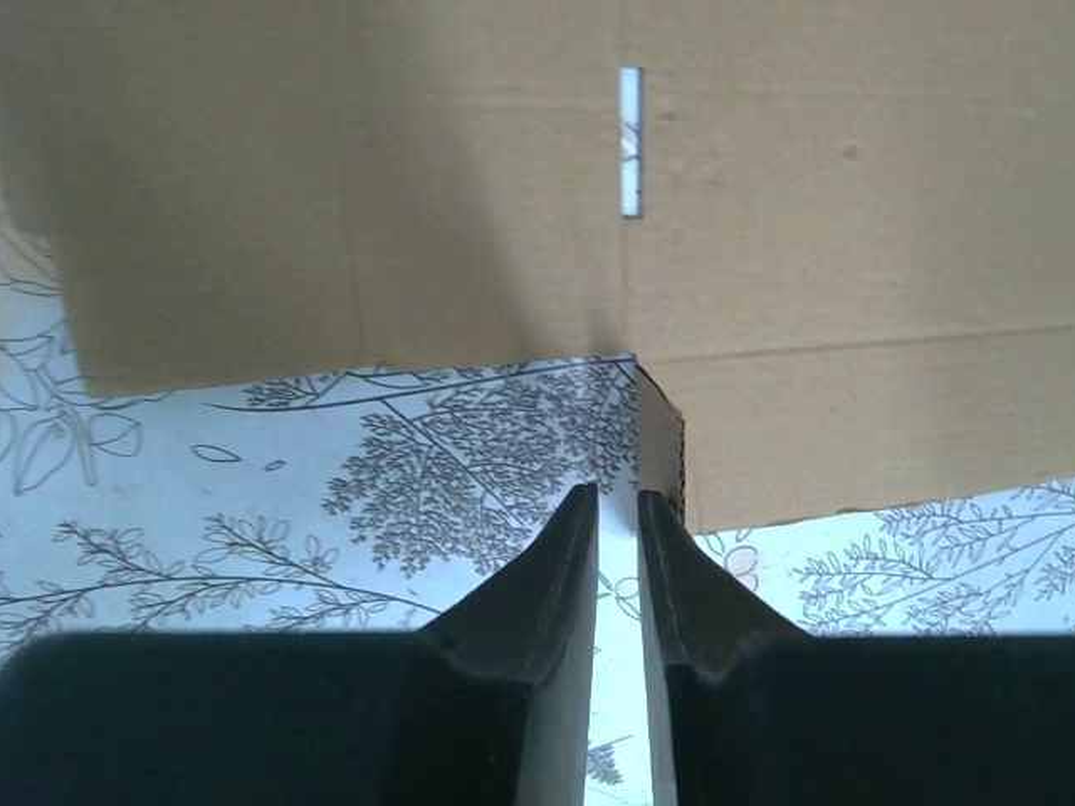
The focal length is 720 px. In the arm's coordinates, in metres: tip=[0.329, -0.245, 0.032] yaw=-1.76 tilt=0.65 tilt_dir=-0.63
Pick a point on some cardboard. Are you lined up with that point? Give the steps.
Cardboard: pixel (938, 244)
Where the gripper would land, going straight down: (590, 460)
Offset right in the picture ≈ 0.088 m
Offset up in the picture ≈ 0.049 m
Picture right, in the arm's axes = (cos(yaw), sin(yaw)) = (cos(-1.76), sin(-1.76)) = (-0.188, -0.982)
Picture up, in the arm's axes = (-sin(yaw), cos(yaw)) = (0.982, -0.188)
Move = offset right × picture right + offset up × picture up = 0.088 × (-0.188, -0.982) + 0.049 × (0.982, -0.188) = (0.032, -0.096) m
Goal = tip + move = (0.329, -0.245) + (0.032, -0.096) = (0.361, -0.341) m
Distance to move = √(0.032² + (-0.096)²) = 0.101 m
Lined up (within 0.02 m)? 0.101 ≥ 0.02, so no
